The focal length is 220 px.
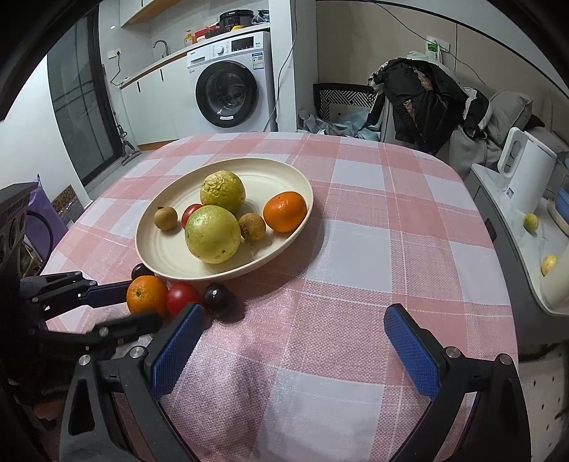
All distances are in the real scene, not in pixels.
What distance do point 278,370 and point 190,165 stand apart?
372 mm

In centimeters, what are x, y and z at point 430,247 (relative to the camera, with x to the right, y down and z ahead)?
(13.4, 0.0, 18.7)

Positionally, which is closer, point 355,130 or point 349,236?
point 349,236

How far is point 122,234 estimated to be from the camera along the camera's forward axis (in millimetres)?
233

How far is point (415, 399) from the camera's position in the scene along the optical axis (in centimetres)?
10.1

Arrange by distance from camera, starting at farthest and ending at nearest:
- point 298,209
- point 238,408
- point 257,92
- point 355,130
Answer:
point 355,130, point 257,92, point 298,209, point 238,408

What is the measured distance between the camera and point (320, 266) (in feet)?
0.59

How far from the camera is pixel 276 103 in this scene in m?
1.16

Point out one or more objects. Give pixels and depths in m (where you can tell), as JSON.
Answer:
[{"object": "cream plate", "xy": [160, 248], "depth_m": 0.201}, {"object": "washing machine", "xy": [231, 82], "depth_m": 1.194}, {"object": "tomato", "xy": [182, 298]}]

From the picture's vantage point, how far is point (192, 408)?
10.5cm

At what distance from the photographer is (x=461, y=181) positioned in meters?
0.28

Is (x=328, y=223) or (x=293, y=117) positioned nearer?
(x=328, y=223)

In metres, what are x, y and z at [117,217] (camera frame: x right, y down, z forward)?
(-0.284, -0.047, 0.263)

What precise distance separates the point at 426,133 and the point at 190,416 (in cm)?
103.2

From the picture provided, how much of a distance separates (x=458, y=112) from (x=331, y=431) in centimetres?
118.2

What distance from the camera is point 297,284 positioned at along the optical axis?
0.17m

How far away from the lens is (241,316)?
15.4 centimetres

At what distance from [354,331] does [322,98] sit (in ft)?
6.06
